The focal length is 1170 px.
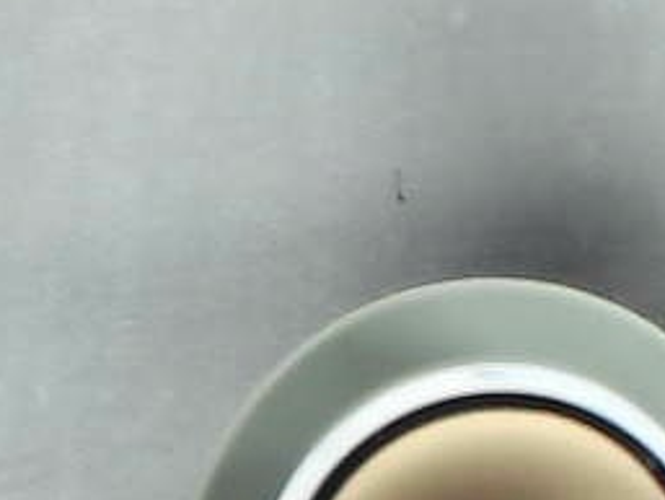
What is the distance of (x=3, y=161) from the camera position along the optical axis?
51.1 cm

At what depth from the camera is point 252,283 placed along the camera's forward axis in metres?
0.473

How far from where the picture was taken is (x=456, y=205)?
0.473m

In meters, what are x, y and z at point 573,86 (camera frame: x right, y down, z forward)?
(0.100, -0.069, 0.486)

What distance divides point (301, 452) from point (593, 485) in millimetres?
35

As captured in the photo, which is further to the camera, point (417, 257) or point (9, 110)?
point (9, 110)

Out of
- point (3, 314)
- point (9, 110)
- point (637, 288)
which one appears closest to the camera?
point (637, 288)

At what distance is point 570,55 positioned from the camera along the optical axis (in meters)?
0.492

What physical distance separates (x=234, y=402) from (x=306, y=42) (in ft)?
0.527

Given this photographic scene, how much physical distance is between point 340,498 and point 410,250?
14.16 inches

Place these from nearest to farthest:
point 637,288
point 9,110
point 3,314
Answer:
point 637,288 → point 3,314 → point 9,110

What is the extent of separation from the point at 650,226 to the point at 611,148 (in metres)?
0.038

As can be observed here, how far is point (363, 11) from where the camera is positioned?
1.696ft

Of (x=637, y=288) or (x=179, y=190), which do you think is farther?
(x=179, y=190)

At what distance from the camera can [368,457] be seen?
0.111 metres

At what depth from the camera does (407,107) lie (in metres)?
0.494

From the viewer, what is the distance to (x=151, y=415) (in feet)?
1.501

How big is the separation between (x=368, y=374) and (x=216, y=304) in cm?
34.8

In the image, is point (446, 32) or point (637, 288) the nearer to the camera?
point (637, 288)

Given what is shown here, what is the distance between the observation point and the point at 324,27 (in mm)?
516

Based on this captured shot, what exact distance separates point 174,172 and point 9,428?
11.8cm

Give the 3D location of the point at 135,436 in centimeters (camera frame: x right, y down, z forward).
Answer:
(-7.2, 7.0, 45.5)

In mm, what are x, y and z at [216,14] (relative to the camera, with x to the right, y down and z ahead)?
(-50, -103, 528)
